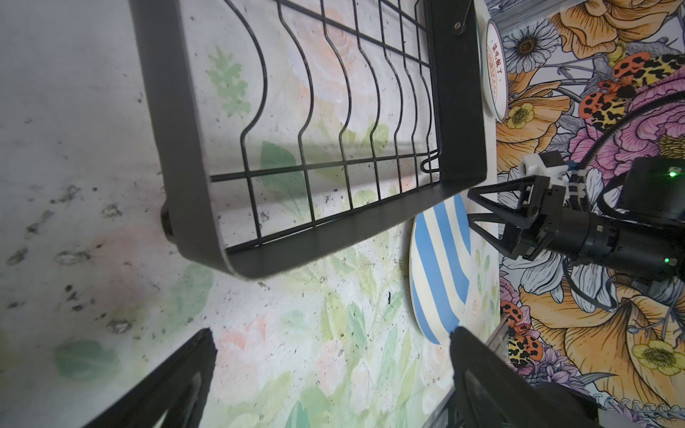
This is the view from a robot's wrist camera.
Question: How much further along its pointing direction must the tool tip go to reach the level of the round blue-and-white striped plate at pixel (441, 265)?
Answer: 20.2 cm

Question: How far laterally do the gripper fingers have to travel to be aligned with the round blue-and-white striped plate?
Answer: 15.3 cm to the right

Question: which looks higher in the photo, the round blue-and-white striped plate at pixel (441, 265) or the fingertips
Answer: the round blue-and-white striped plate at pixel (441, 265)

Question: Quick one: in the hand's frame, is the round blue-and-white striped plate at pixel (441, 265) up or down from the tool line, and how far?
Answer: 13.2 cm down

